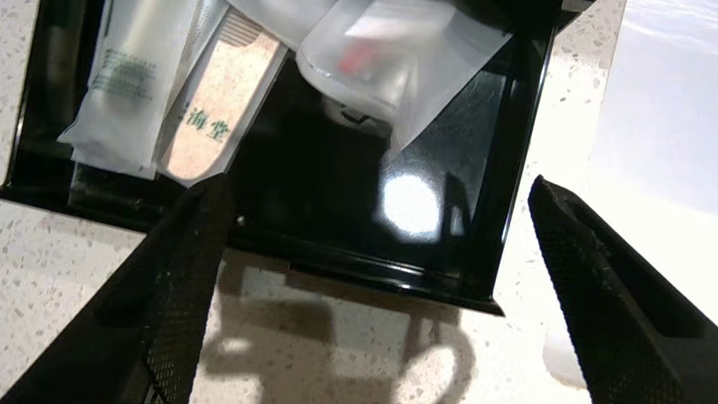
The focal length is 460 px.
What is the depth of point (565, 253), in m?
0.10
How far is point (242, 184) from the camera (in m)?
0.22
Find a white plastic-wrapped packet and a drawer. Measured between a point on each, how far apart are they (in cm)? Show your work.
White plastic-wrapped packet: at (150, 15), depth ~ 18.7 cm
Drawer: at (380, 222), depth ~ 22.4 cm
Difference in the image plane ~ 12.8 cm
Depth difference = 22.4 - 18.7 = 3.7 cm
Straight-line distance = sqrt(difference in the image plane**2 + depth difference**2) = sqrt(12.8**2 + 3.7**2) = 13.3 cm
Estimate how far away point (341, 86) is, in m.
0.18
